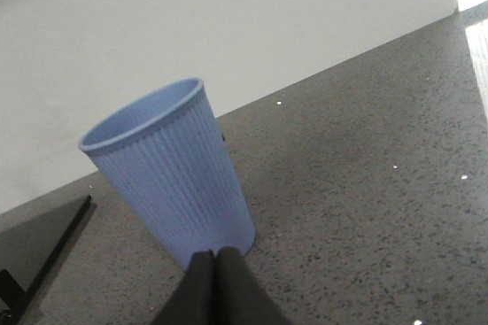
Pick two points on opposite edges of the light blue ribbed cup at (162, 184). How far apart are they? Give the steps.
Actual size ≈ 6.7 cm
Edges: (124, 198), (230, 160)
Size in the image = √((230 - 124)² + (198 - 160)²) = 113 px
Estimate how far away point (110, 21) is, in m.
0.527
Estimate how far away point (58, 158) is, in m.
0.599
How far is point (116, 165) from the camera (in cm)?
23.4
